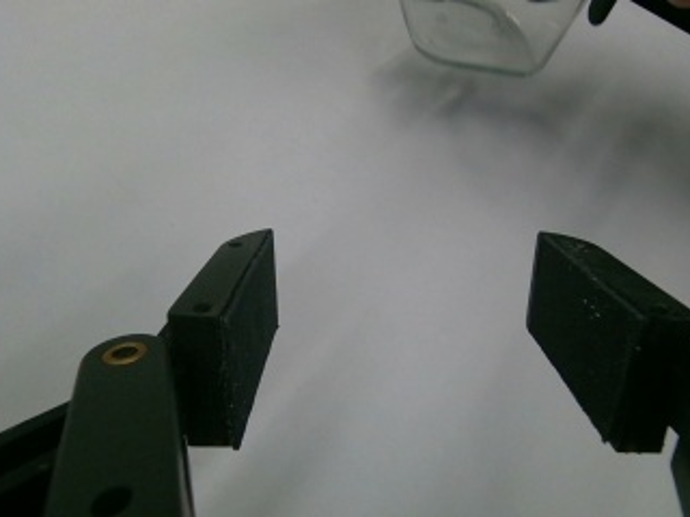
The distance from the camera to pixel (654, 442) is 7.5 cm.
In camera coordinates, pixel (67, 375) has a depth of 15.3 cm.
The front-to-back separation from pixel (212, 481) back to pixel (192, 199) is 5.2 cm.
